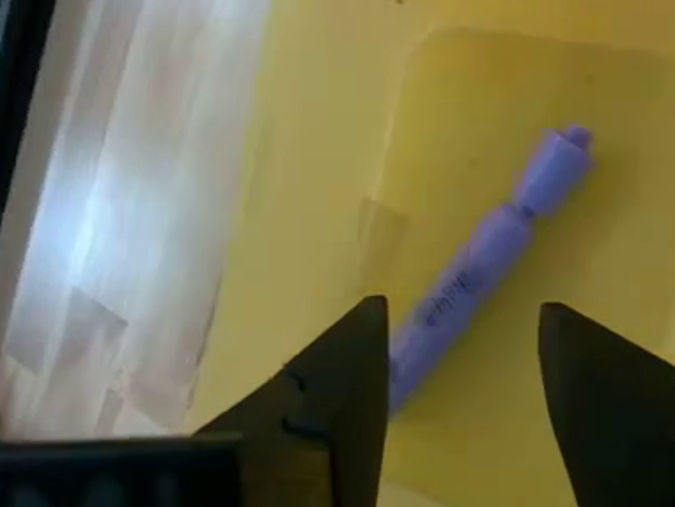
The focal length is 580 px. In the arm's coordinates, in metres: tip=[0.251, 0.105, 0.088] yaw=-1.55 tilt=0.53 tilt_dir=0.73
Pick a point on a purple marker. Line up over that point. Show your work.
Purple marker: at (493, 247)
Going straight down, the gripper lands at: (539, 296)
Gap right in the image ≈ -0.012 m
Gap up in the image ≈ 0.015 m
Image right, in the arm's axes = (cos(yaw), sin(yaw)) = (cos(-1.55), sin(-1.55)) = (0.021, -1.000)
Image up, in the arm's axes = (-sin(yaw), cos(yaw)) = (1.000, 0.021)
Move = gap right · image right + gap up · image up = -0.012 · (0.021, -1.000) + 0.015 · (1.000, 0.021) = (0.015, 0.012) m
New position = tip + move = (0.251, 0.105) + (0.015, 0.012) = (0.266, 0.117) m
Distance to move = √(0.015² + 0.012²) = 0.019 m
Lined up before the move (within 0.02 m)? 0.019 < 0.02, so yes
